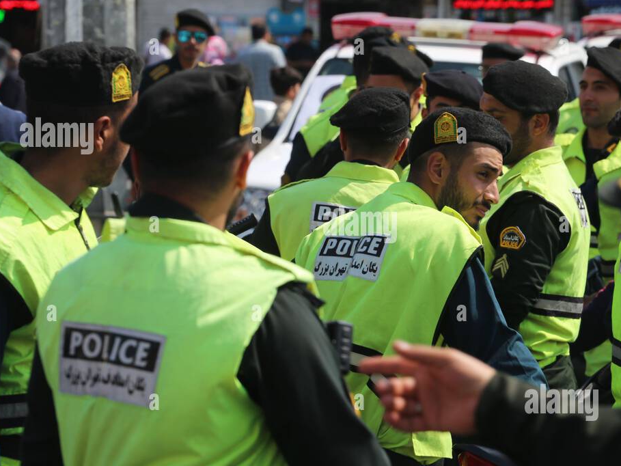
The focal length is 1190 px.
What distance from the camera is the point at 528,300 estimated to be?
4380 millimetres

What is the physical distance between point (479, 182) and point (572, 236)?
27.7 inches

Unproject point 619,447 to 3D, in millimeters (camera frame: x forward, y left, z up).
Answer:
(2083, -549, -381)

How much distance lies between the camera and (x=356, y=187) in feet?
15.0

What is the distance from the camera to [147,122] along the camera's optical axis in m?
2.35

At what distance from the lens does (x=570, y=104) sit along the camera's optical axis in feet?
28.6

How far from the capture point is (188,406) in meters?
2.18

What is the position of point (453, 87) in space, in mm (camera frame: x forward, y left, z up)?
(6120, -742, 754)

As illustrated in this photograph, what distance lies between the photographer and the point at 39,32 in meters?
20.9

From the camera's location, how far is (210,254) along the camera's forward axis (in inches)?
90.3

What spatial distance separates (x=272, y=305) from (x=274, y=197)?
2.57m

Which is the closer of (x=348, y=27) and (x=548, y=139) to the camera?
(x=548, y=139)

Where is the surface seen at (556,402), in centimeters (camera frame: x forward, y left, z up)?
(306, -64, -44)

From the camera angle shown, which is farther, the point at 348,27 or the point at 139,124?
the point at 348,27

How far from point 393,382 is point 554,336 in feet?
8.07

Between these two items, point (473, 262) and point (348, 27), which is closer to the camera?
point (473, 262)

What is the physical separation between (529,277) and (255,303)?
2.34m

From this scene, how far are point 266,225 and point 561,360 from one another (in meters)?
1.29

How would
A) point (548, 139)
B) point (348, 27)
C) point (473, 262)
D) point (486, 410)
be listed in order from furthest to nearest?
1. point (348, 27)
2. point (548, 139)
3. point (473, 262)
4. point (486, 410)

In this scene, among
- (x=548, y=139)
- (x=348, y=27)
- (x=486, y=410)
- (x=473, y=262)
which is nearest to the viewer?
(x=486, y=410)

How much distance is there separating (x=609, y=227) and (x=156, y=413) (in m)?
4.38

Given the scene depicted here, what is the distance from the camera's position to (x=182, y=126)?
7.69ft

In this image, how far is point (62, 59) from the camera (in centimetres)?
318
